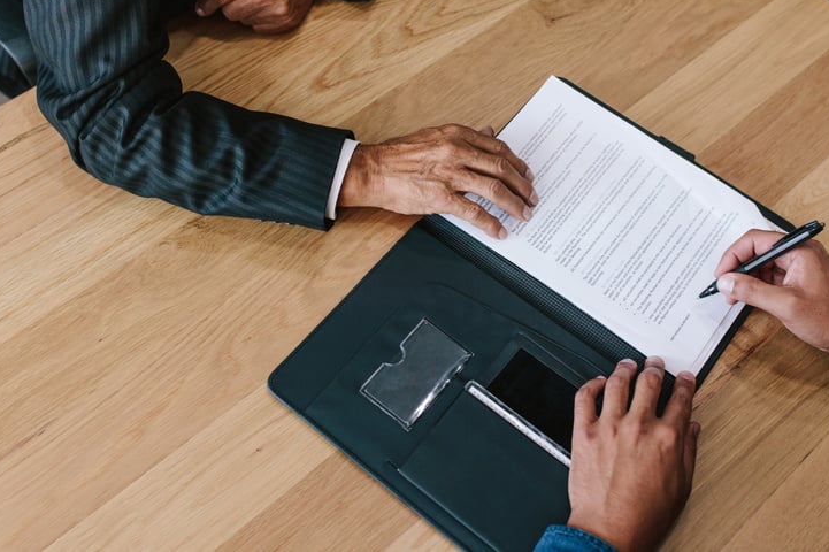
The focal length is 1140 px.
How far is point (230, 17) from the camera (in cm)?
119.9
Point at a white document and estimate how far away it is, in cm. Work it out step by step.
Position in the image: (621, 227)
Opposite edges: (520, 112), (720, 339)
Apparent span = √((720 - 520)² + (339 - 112)²) = 303 px
Actual span ≈ 28.9 cm
Distance from the camera = focal length × actual span / apparent span = 1140 × 28.9 / 303 = 108.7 cm
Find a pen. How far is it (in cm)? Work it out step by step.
Position in the image: (774, 251)
Opposite edges: (700, 296), (823, 222)
Apparent span = √((823 - 700)² + (296 - 222)²) = 144 px
Actual span ≈ 12.9 cm
Distance from the camera = focal length × actual span / apparent span = 1140 × 12.9 / 144 = 102.1 cm
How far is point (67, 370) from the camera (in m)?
1.01
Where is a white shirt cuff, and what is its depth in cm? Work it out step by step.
Position in the image: (339, 176)
Opposite edges: (328, 219), (350, 139)
Apparent span = √((350 - 328)² + (219 - 139)²) = 83 px
Actual span ≈ 7.9 cm
Distance from the camera = focal length × actual span / apparent span = 1140 × 7.9 / 83 = 108.5 cm
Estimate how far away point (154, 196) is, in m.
1.09
